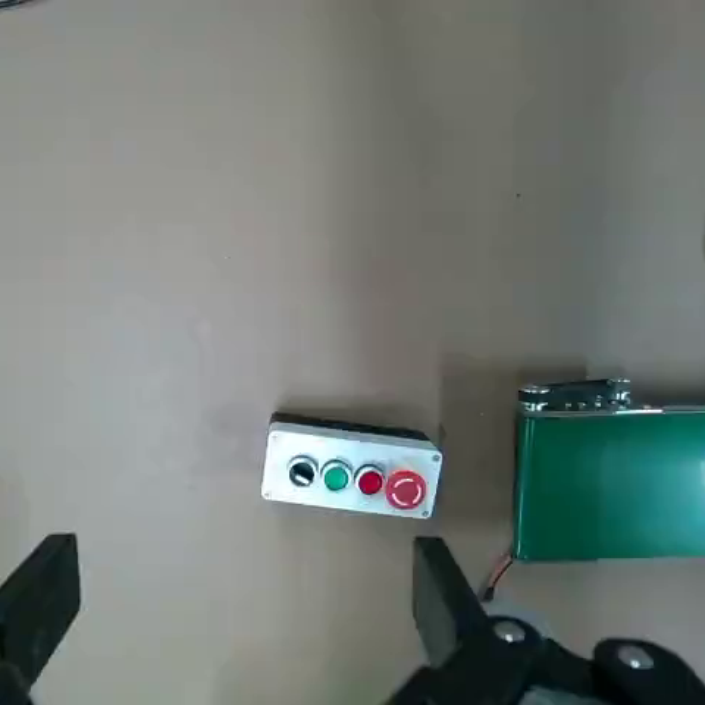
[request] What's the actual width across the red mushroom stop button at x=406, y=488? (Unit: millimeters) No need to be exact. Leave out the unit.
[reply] 38
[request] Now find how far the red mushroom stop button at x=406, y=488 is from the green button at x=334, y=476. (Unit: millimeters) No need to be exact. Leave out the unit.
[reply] 69
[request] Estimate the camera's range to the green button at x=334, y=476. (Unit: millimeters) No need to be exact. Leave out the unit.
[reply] 546
